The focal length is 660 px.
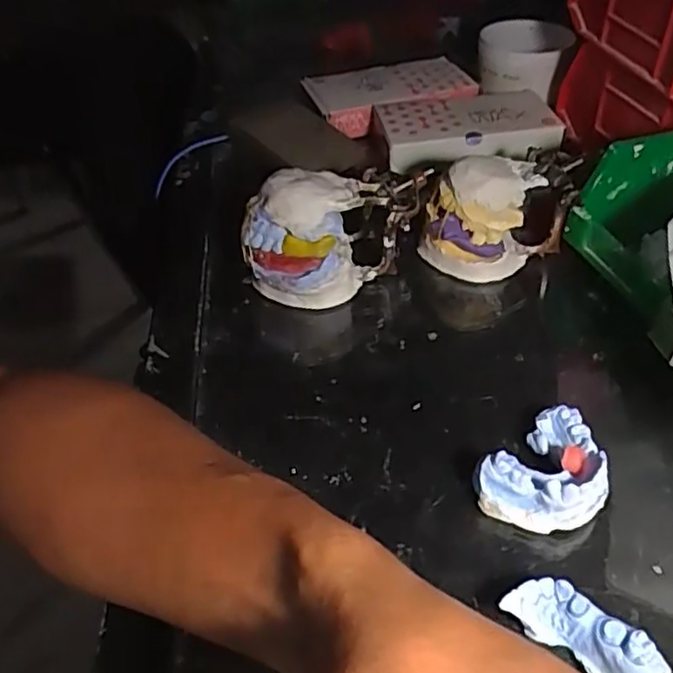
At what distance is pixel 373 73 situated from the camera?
0.646 m

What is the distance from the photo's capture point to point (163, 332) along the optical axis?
1.414 ft

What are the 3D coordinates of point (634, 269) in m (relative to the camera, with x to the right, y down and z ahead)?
(0.181, -0.041, 0.394)

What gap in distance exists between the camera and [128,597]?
262 millimetres

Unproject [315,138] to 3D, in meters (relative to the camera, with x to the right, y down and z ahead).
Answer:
(-0.019, -0.182, 0.599)

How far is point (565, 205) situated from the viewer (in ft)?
1.423

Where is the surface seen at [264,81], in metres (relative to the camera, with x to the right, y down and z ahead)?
(-0.089, -0.316, 0.807)

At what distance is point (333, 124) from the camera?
58.4cm

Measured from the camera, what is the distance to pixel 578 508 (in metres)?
0.307

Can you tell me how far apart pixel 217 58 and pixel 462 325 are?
0.540 metres

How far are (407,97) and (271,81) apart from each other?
0.268 metres

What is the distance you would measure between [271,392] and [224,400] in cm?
2.8

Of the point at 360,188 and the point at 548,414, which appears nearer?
the point at 548,414

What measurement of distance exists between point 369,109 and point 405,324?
0.224 meters

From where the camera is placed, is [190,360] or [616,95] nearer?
[190,360]

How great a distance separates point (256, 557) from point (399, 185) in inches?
11.35

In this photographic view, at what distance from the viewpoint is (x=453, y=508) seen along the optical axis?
12.90 inches

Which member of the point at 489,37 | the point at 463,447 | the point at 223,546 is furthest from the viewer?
the point at 489,37

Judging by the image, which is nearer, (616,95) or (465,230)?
(465,230)

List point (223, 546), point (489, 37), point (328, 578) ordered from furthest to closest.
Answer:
point (489, 37)
point (223, 546)
point (328, 578)

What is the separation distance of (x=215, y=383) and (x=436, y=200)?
0.638 ft

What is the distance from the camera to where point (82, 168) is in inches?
50.92

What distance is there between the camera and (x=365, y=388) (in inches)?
15.22
